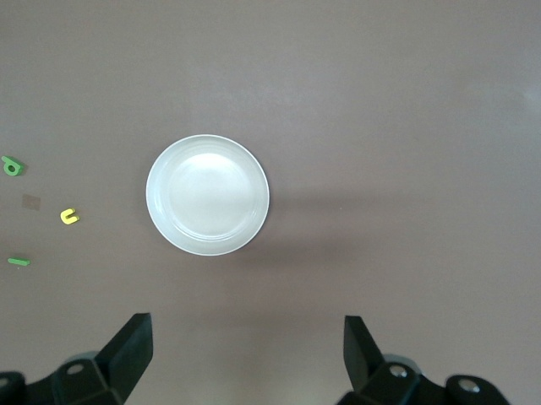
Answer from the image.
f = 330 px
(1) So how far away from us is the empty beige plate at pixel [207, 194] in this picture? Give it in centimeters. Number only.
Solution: 54.5
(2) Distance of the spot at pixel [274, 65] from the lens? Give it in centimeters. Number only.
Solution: 51.2
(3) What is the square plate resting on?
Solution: The plate is round, on a plain greyish-beige surface.
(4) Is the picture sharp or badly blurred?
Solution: Fairly sharp, slightly soft
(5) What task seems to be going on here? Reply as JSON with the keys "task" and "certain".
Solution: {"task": "possibly moving small foam-like letter pieces onto a dish", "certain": false}
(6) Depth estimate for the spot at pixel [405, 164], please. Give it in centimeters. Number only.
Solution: 54.0
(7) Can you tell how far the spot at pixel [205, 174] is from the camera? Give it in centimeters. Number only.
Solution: 53.9
